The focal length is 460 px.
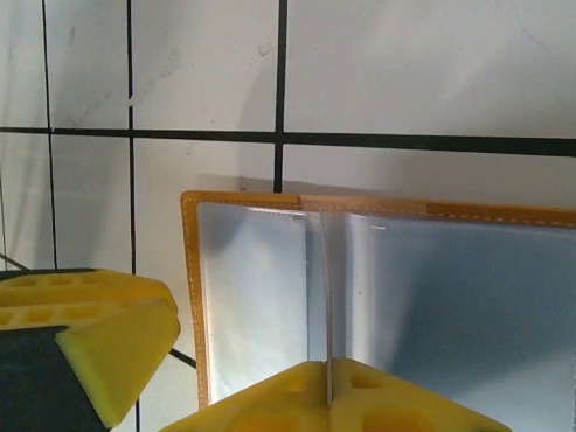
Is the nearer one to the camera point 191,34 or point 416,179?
point 416,179

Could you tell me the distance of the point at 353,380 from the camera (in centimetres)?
8.1

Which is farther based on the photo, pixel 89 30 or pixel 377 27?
pixel 89 30

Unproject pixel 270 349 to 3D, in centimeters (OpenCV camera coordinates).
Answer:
(-0.6, 4.5, 15.6)

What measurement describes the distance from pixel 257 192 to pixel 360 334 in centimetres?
6.5

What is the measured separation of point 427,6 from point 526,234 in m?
0.064

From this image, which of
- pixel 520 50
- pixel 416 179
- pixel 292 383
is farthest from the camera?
pixel 416 179

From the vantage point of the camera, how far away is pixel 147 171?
0.717 ft

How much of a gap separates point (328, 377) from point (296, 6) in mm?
117

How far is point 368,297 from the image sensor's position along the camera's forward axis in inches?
5.04

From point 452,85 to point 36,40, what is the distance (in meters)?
0.277

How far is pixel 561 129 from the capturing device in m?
0.098

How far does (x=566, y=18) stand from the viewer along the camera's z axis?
9.5 cm

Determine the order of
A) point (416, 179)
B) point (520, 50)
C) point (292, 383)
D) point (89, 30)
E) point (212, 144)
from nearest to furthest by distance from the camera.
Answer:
point (292, 383)
point (520, 50)
point (416, 179)
point (212, 144)
point (89, 30)

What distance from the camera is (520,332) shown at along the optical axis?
10.1 cm

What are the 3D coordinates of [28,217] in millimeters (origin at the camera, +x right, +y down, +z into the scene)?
(-180, 1, 331)

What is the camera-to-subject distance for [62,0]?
0.863 feet

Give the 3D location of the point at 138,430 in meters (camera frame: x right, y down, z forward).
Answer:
(-0.080, 0.115, 0.250)

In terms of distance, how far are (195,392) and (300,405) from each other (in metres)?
0.151

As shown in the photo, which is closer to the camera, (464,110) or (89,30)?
(464,110)

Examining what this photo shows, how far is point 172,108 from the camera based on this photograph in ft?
0.656

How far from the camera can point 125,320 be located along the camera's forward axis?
148 mm

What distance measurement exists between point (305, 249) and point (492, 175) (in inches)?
2.30
